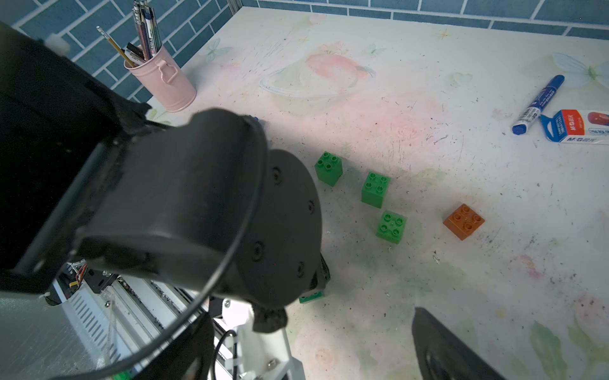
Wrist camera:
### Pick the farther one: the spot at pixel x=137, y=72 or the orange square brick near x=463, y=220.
spot at pixel x=137, y=72

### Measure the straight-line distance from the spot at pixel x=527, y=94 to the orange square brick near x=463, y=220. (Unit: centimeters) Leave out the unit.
26.0

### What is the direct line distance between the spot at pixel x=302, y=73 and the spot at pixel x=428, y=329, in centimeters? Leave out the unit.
53.8

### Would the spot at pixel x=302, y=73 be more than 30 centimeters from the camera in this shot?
Yes

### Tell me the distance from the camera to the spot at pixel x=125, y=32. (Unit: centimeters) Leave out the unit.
55.5

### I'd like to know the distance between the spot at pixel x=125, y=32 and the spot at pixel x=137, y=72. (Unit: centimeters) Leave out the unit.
19.6

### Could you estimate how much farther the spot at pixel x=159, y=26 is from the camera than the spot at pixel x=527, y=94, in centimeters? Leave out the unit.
25.0

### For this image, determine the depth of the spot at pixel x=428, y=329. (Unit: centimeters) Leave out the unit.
8.0

